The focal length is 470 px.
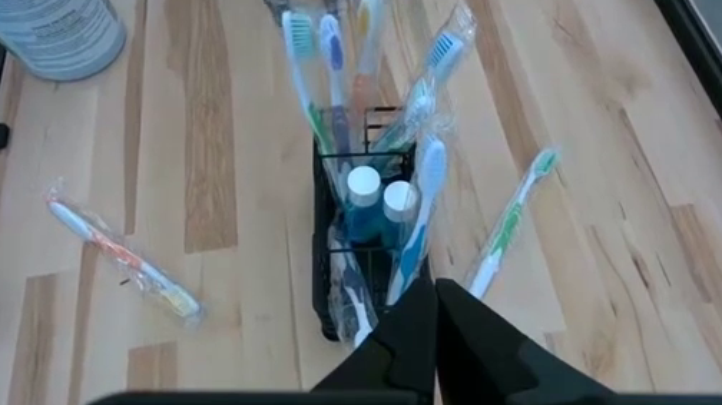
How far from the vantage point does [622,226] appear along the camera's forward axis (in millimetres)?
408

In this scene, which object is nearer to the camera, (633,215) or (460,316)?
(460,316)

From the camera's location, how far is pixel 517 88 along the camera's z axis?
480 millimetres

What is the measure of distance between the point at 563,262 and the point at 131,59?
1.582 ft

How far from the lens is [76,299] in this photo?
0.398 m

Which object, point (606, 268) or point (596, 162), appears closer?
point (606, 268)

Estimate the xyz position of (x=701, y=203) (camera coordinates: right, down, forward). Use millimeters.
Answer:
(320, 1, 414)

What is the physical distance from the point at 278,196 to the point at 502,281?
214mm

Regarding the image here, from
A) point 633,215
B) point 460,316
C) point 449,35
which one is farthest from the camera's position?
point 633,215

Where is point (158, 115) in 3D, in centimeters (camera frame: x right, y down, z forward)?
(-20.0, -8.6, 47.8)

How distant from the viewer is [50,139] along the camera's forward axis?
47.0 cm

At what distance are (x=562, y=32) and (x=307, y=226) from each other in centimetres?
35.9

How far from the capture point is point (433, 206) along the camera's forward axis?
9.98 inches

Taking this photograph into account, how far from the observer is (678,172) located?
43.0 cm

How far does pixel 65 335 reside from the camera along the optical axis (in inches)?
15.16

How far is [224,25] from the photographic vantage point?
1.739ft

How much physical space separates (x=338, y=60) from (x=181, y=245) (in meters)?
0.228

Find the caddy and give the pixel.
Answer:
(361, 259)
